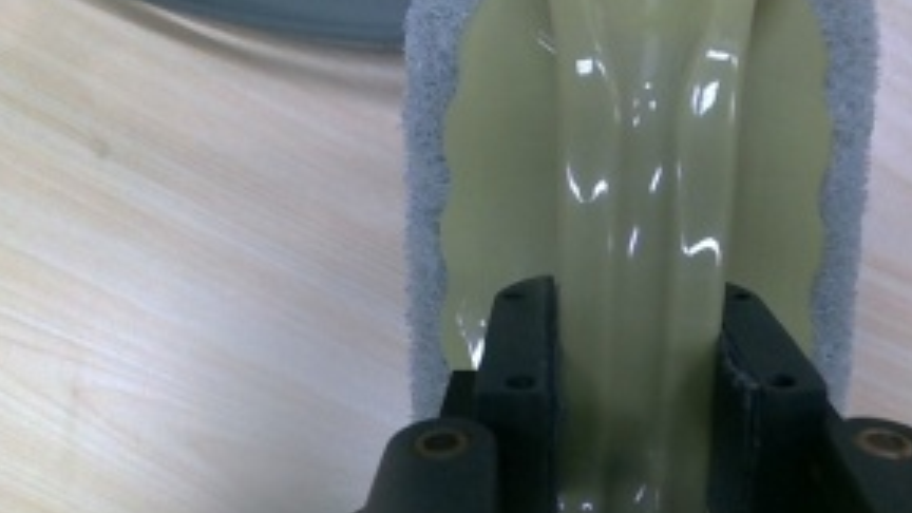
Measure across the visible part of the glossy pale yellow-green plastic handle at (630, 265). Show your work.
Physical span ≈ 6.2 cm
Endpoints: (449, 255), (812, 277)
Span in pixels = √((812 - 449)² + (277 - 255)²) = 364 px
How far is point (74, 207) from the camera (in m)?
0.216
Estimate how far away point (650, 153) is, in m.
0.084
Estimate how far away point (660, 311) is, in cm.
8.6
